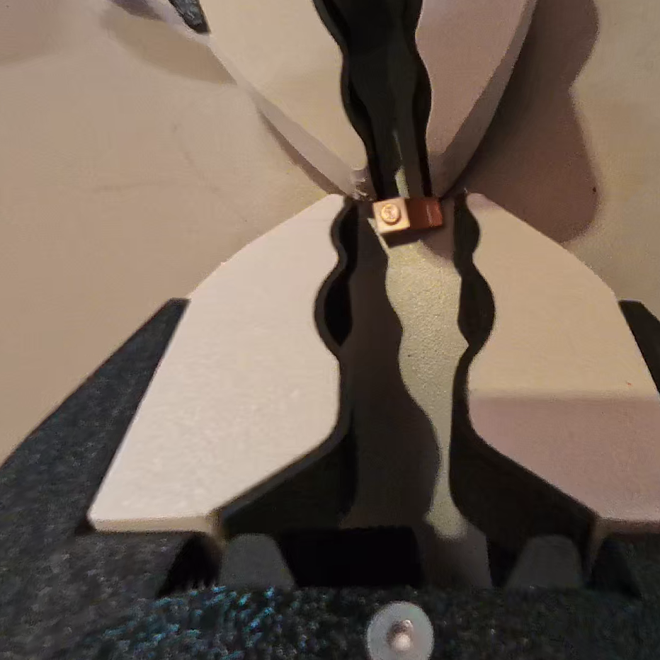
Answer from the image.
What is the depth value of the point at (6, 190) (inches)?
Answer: 6.9
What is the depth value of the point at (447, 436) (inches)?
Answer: 5.5
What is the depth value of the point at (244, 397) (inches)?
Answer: 3.2
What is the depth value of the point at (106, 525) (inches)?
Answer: 2.7
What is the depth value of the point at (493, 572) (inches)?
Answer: 5.3
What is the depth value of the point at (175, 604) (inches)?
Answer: 2.3
